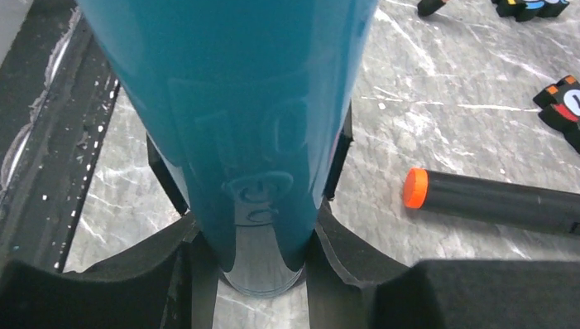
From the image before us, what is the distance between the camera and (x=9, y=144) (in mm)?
304

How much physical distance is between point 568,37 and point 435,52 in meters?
0.158

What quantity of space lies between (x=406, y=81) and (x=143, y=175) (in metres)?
0.268

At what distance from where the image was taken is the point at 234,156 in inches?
2.50

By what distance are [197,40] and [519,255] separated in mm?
333

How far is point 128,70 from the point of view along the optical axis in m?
0.050

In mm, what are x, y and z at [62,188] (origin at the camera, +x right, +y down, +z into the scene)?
(-192, 20, 294)

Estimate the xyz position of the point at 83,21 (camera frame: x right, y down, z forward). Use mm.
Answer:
(-220, -153, 369)

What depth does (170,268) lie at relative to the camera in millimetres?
77

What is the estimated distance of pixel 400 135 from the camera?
1.107 feet

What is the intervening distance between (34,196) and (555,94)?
47.6cm

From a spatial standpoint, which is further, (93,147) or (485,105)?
(485,105)

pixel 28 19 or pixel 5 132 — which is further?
pixel 28 19

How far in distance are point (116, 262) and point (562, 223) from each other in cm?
31.6

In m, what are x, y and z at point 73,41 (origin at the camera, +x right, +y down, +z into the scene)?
(-0.224, -0.126, 0.357)

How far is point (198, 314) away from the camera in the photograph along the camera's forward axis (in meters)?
0.100

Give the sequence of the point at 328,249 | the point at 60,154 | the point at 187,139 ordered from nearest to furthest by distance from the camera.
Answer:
the point at 187,139, the point at 328,249, the point at 60,154

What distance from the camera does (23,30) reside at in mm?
357

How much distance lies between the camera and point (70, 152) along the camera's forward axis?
0.308 meters

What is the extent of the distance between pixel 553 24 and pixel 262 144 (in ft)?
1.597

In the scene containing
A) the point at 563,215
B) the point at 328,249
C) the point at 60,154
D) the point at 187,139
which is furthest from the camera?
the point at 60,154

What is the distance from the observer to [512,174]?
328 mm

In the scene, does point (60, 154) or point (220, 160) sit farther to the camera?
point (60, 154)
